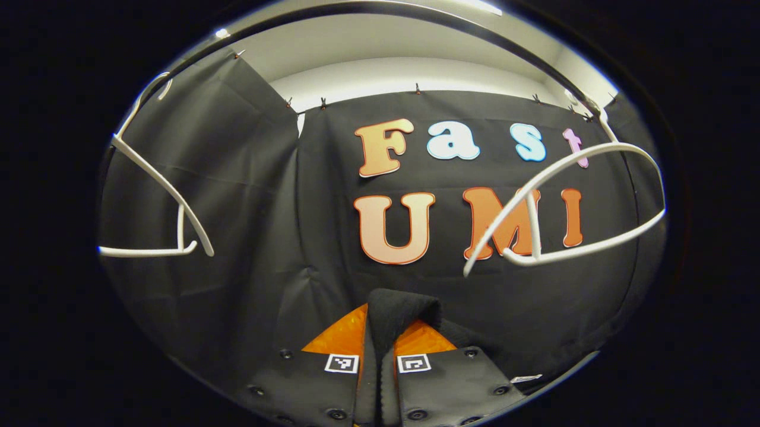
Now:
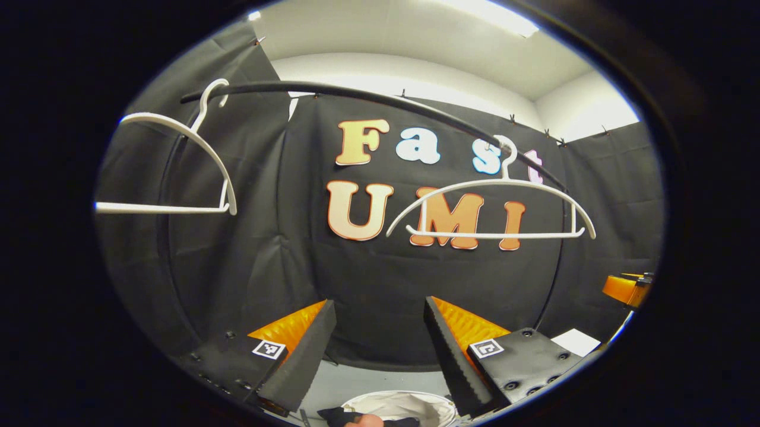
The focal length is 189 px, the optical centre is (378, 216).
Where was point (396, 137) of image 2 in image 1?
[424, 135]
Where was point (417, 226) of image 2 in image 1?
[470, 237]
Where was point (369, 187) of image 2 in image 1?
[405, 199]
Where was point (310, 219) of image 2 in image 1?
[341, 246]
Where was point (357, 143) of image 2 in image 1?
[381, 149]
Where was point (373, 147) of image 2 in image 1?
[399, 151]
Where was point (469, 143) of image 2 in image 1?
[506, 129]
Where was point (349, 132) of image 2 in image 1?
[368, 138]
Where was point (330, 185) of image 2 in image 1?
[358, 203]
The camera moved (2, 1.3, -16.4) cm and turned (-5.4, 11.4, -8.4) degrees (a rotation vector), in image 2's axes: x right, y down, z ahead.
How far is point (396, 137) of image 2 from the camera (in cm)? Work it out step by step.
Same point in image 1: (424, 135)
Lens distortion: too large to triangulate
Estimated depth ≈ 89.2 cm
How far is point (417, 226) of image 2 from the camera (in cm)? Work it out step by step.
Same point in image 1: (470, 237)
Lens distortion: too large to triangulate
Estimated depth ≈ 87.5 cm
